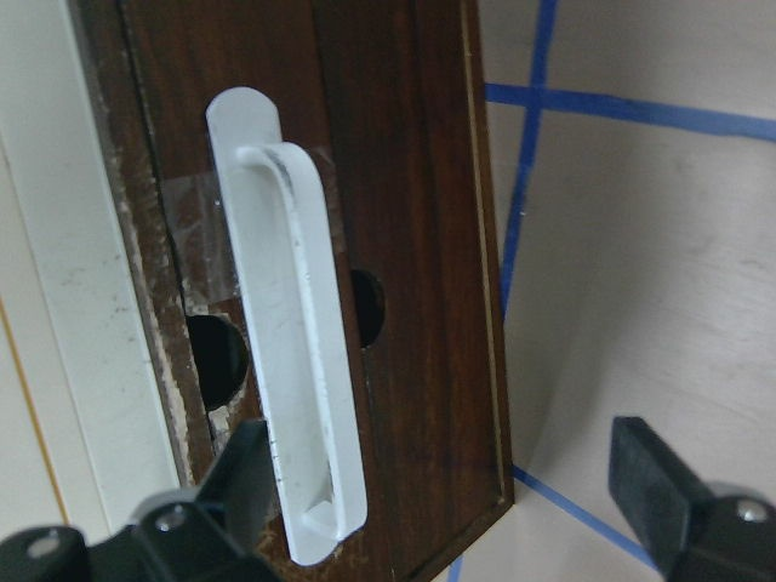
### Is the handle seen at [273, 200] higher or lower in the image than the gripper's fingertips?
Higher

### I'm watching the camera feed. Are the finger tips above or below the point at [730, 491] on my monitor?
Above

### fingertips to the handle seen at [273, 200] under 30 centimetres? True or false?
True

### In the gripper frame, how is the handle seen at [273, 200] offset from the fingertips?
6.1 centimetres left; 5.9 centimetres up; 7.3 centimetres forward

